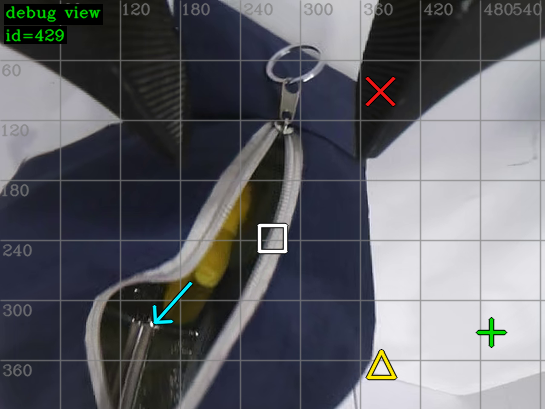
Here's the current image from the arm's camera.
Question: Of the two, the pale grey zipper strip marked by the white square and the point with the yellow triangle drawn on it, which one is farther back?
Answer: The point with the yellow triangle drawn on it.

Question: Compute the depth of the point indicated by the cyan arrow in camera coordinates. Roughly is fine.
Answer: I'd estimate 37 centimeters.

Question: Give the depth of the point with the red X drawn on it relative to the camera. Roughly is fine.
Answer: It's about 10 centimeters away.

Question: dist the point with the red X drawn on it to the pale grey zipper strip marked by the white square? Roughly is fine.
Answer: Best guess: 7 centimeters.

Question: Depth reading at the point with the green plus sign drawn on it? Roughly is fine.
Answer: Maybe 57 centimeters.

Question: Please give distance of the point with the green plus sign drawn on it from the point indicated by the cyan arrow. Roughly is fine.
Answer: roughly 45 centimeters

